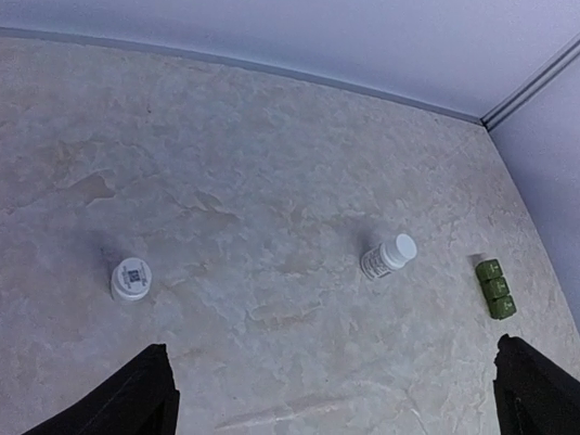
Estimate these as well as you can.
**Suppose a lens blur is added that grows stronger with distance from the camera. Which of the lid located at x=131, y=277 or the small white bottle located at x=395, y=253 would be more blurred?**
the small white bottle

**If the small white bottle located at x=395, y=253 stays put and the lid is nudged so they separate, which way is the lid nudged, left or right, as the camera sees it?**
left

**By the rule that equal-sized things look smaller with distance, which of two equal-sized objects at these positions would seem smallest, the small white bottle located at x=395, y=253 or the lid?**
the small white bottle

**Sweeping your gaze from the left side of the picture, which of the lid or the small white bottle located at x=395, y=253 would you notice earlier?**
the lid

